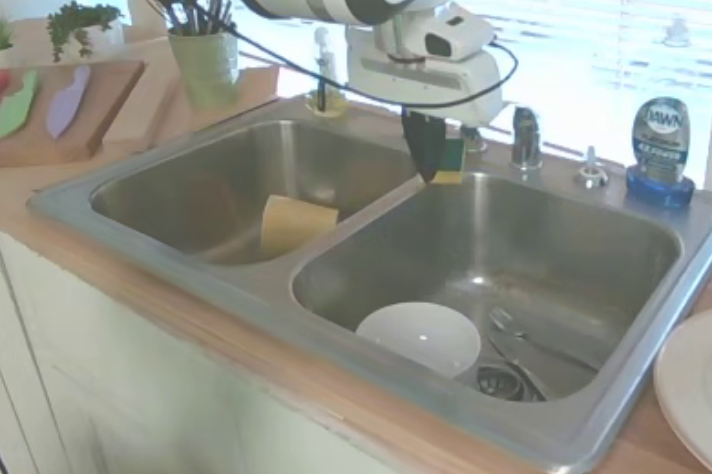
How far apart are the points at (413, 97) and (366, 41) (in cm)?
8.4
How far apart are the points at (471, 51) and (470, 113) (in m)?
0.069
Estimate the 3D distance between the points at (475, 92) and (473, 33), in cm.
5.9
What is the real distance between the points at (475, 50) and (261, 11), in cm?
21.4
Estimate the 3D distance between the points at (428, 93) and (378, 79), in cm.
7.3
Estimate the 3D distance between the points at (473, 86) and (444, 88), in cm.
4.5
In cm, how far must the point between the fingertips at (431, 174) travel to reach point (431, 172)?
1.9
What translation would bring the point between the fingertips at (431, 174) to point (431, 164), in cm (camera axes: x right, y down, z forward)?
0.0, -1.1, -2.5
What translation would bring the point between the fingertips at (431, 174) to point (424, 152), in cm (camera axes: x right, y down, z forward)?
-0.8, -2.6, -2.7
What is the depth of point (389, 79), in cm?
80.7
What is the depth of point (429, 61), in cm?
74.0
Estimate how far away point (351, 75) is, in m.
0.846
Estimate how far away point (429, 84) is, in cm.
77.1
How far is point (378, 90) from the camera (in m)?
0.827
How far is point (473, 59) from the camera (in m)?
0.730
